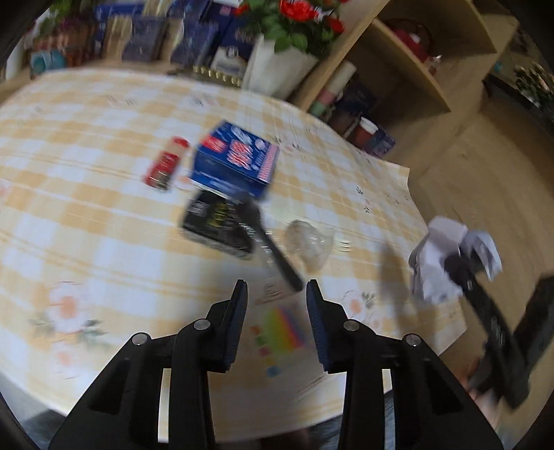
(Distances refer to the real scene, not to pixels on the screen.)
Input: Between point (241, 172) and point (240, 401), what's the distance? A rough figure will do.
Output: 196 millimeters
Input: Estimate the real-world distance between point (418, 327) and point (336, 84). A rough figure will do.
Output: 586 millimeters
Input: I'd like to know which is nearer the camera: point (387, 272) or point (240, 401).
Output: point (240, 401)
Input: Tell me whether point (241, 172) is closer to the camera than point (223, 374). Reply YES or NO.
Output: NO
Input: 390 millimeters — is point (418, 327) closer than that to the camera? Reply YES or NO.
Output: YES
Input: Tell which is farther away: point (336, 84) or point (329, 287).
Output: point (336, 84)
Input: distance from point (223, 374) to point (329, 287)? A rough figure will do.
Output: 139 millimeters
